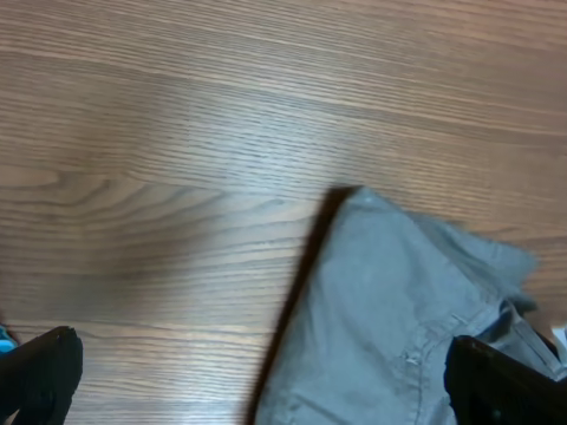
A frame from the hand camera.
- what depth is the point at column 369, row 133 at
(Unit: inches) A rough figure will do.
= 14
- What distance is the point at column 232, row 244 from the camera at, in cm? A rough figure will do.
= 34
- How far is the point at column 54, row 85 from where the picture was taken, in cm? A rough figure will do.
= 29
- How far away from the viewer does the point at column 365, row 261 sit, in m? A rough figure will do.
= 0.36
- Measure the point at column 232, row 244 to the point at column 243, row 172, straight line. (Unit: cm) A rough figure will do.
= 6
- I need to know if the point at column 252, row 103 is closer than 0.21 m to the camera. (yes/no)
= no
